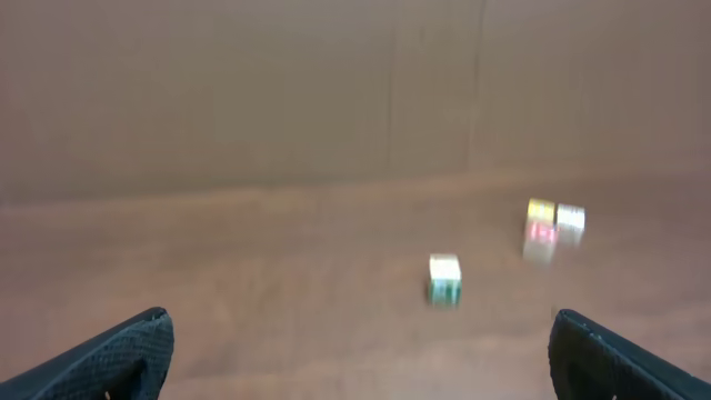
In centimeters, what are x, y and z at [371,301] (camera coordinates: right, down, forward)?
(1.5, 10.2, 36.5)

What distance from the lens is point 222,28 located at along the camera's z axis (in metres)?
0.524

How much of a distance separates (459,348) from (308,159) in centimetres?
41.0

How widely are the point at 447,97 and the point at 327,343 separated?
18.04 inches

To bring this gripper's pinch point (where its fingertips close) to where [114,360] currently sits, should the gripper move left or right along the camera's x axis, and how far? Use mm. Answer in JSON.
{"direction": "left", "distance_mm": 46}

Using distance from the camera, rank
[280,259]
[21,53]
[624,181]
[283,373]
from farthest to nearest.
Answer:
[624,181] > [21,53] > [280,259] > [283,373]

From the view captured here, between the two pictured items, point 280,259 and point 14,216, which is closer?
point 280,259

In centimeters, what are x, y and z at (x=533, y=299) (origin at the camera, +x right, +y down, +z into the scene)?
(17.9, 10.0, 36.4)

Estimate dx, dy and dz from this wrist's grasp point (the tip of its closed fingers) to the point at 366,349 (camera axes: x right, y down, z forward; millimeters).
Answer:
(9, 94, 216)

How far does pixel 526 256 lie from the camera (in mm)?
430

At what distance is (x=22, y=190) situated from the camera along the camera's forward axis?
0.590 m

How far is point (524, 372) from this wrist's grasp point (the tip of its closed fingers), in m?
0.257

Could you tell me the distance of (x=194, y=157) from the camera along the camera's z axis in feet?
1.969

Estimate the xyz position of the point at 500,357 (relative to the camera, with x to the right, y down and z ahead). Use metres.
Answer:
(0.121, 0.131, 0.302)

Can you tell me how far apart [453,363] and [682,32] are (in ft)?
2.394

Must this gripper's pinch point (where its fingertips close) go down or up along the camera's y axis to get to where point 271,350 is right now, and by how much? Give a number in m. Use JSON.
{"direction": "down", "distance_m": 0.096}

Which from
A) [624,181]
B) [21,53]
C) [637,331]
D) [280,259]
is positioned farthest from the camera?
[624,181]

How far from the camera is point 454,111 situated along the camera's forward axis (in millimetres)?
624

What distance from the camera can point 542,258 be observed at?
0.419 meters

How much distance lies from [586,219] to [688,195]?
0.215m

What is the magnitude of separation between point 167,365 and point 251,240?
39.4 cm

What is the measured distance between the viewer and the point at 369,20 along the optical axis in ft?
1.786

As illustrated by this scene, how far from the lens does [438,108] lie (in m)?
0.617

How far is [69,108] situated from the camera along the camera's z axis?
0.546m

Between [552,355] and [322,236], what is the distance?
402mm

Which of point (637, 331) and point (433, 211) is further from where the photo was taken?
point (433, 211)

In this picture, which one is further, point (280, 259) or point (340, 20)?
point (340, 20)
